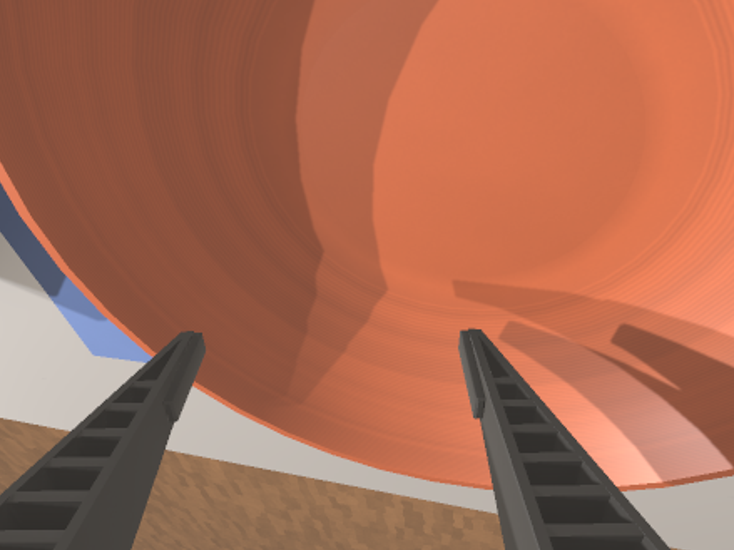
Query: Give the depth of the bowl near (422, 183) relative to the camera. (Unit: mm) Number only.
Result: 128
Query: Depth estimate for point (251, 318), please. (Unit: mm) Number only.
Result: 156
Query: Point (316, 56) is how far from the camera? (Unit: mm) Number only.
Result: 112
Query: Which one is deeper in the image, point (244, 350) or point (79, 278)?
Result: point (244, 350)
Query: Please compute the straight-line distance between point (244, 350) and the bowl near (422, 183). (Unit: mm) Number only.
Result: 74
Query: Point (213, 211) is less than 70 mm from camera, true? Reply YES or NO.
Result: NO
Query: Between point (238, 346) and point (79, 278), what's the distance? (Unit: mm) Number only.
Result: 47
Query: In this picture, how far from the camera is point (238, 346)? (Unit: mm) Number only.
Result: 156
